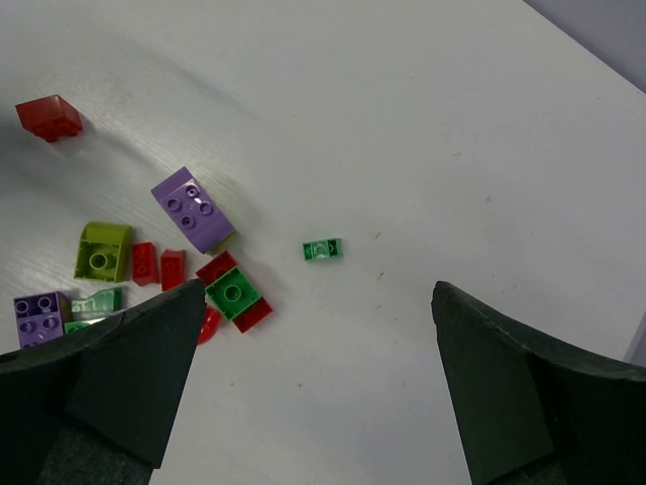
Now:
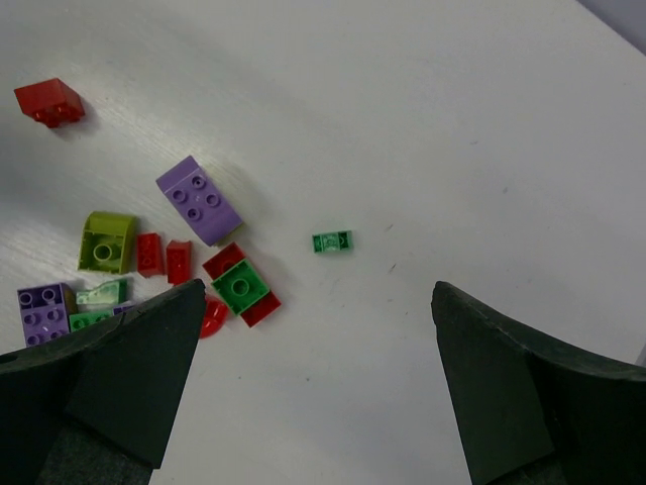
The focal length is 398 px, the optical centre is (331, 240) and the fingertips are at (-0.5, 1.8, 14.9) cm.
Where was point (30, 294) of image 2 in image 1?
[26, 302]
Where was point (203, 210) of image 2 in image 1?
[197, 218]
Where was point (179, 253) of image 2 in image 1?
[173, 261]
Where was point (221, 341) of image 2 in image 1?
[214, 347]
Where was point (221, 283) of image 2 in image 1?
[214, 289]
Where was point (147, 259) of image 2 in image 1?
[142, 267]
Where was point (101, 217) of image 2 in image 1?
[97, 227]
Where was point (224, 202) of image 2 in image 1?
[217, 211]
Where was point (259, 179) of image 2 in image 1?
[251, 189]
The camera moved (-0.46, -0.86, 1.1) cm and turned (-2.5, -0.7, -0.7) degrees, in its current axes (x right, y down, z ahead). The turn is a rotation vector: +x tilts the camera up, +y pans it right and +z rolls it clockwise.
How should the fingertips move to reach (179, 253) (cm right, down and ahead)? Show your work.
In image 1: (173, 261)
Lens distortion: small
Without the rotation = (173, 261) rotated by (2.5, 0.7, 0.7) degrees = (179, 242)
Parallax in y = 242 - 253 = -11 px
Pixels from centre = 242 - 240 = 2 px
Depth = (focal length * move down - pixels from centre * move ahead) / parallax = (398 * (-0.86) - 2 * 1.1) / (-11) = (-342.28 - 2.2) / (-11) = -344.48 / (-11) = 31.3 cm
Right of the camera = (x - centre x) * depth / focal length = (179 - 331) * 31.3 / 398 = -12.0 cm
Down from the camera = (y - centre y) * depth / focal length = (253 - 240) * 31.3 / 398 = 1.0 cm
Offset = (right, down, depth) - fingertips = (-12.0, 1.0, 31.3) - (-0.5, 1.8, 14.9) = (-11.5, -0.8, 16.4) cm
Between the fingers? no
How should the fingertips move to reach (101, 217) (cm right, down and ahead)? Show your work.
In image 1: (97, 227)
Lens distortion: small
Without the rotation = (97, 227) rotated by (2.5, 0.7, 0.7) degrees = (103, 207)
Parallax in y = 207 - 217 = -10 px
Pixels from centre = 207 - 240 = -33 px
Depth = (focal length * move down - pixels from centre * move ahead) / parallax = (398 * (-0.86) - (-33) * 1.1) / (-10) = (-342.28 - (-36.3)) / (-10) = -305.98 / (-10) = 30.6 cm
Right of the camera ≈ -17.9 cm
Down from the camera ≈ -1.8 cm
Offset = (right, down, depth) - fingertips = (-17.9, -1.8, 30.6) - (-0.5, 1.8, 14.9) = (-17.4, -3.6, 15.7) cm
Between the fingers? no
